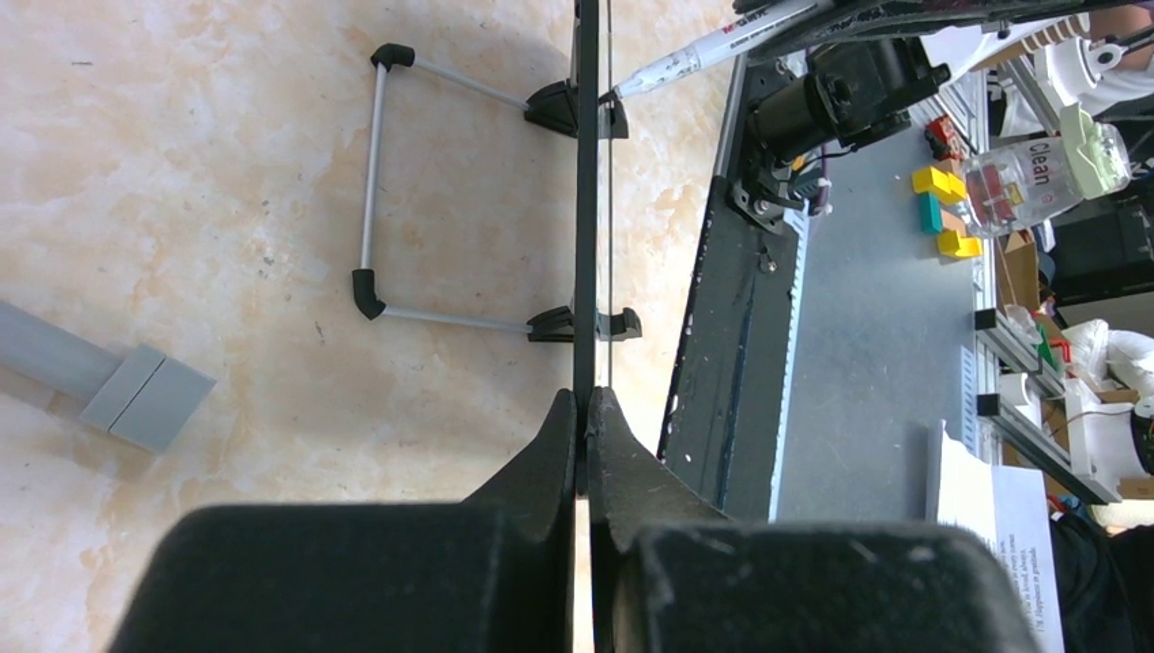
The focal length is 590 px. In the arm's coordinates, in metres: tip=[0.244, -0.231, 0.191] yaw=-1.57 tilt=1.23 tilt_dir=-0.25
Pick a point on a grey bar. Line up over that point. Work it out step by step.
Grey bar: at (45, 354)
Spot straight below the gripper: (379, 446)
Error right in the picture ≈ -0.127 m
Error up in the picture ≈ 0.024 m
Picture right, in the arm's axes = (cos(yaw), sin(yaw)) = (cos(-1.57), sin(-1.57)) = (0.001, -1.000)
Picture up, in the arm's axes = (-sin(yaw), cos(yaw)) = (1.000, 0.001)
Move = error right * picture right + error up * picture up = -0.127 * (0.001, -1.000) + 0.024 * (1.000, 0.001) = (0.024, 0.127) m
Goal = tip + move = (0.244, -0.231) + (0.024, 0.127) = (0.268, -0.104) m
Length of the move = sqrt(0.024^2 + 0.127^2) = 0.129 m
Lined up to begin with (within 0.02 m)? 0.129 >= 0.02, so no
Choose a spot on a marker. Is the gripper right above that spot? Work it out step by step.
Marker: at (743, 34)
Spot straight below the gripper: (379, 446)
Error right in the picture ≈ 0.045 m
Error up in the picture ≈ 0.120 m
Picture right, in the arm's axes = (cos(yaw), sin(yaw)) = (cos(-1.57), sin(-1.57)) = (0.001, -1.000)
Picture up, in the arm's axes = (-sin(yaw), cos(yaw)) = (1.000, 0.001)
Move = error right * picture right + error up * picture up = 0.045 * (0.001, -1.000) + 0.120 * (1.000, 0.001) = (0.120, -0.045) m
Goal = tip + move = (0.244, -0.231) + (0.120, -0.045) = (0.364, -0.276) m
Length of the move = sqrt(0.120^2 + (-0.045)^2) = 0.128 m
Lined up (within 0.02 m)? 0.128 >= 0.02, so no
